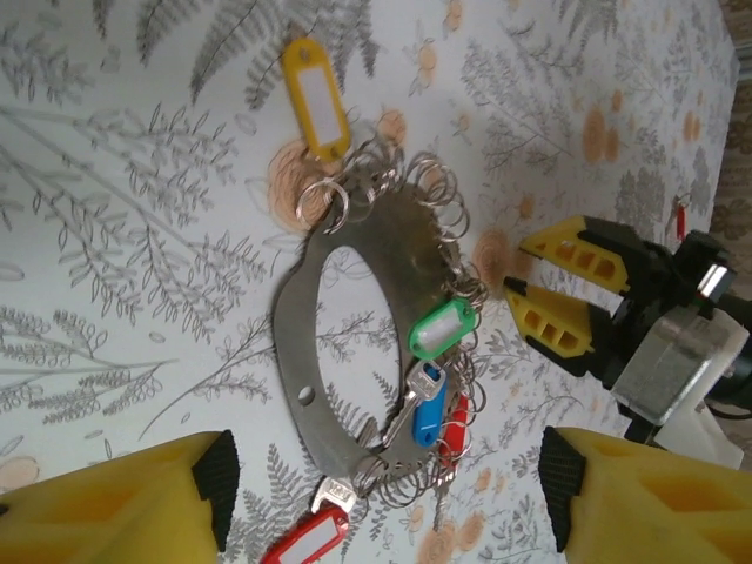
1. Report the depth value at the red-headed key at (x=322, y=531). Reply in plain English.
Approximately 22.4 cm.
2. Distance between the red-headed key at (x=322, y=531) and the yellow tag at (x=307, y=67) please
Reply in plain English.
Around 21.3 cm, point to point.
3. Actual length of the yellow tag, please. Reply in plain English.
4.9 cm.
